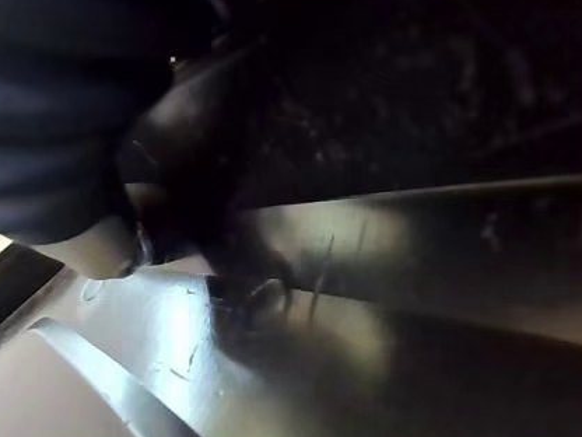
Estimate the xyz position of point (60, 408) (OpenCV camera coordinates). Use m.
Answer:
(-0.053, 0.044, 0.099)

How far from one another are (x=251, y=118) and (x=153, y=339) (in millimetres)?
56

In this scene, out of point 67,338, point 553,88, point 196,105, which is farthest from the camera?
point 67,338

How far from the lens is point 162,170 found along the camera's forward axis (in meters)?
0.105

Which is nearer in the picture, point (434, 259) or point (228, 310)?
point (434, 259)

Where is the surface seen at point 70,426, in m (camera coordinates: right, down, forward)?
(-0.048, 0.045, 0.092)

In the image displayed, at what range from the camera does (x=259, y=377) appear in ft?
0.245

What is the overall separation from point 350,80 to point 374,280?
32 millimetres

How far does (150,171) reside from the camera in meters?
0.108

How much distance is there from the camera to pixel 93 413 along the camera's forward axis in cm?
9.2

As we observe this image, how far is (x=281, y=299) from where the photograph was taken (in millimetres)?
83

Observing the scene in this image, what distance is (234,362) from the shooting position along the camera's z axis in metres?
0.081

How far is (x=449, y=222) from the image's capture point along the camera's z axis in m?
0.063

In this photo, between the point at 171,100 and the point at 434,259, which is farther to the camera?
the point at 171,100

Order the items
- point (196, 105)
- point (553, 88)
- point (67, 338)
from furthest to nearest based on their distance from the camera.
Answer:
point (67, 338) > point (196, 105) > point (553, 88)

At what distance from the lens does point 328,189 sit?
0.256ft

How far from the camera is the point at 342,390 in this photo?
0.064m

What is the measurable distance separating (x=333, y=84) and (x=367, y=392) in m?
0.049

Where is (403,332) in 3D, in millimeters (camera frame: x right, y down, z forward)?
(16, 16, 63)

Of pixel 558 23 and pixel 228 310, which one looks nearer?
pixel 558 23

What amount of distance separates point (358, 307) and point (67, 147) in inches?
2.01

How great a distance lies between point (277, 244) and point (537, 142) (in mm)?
47
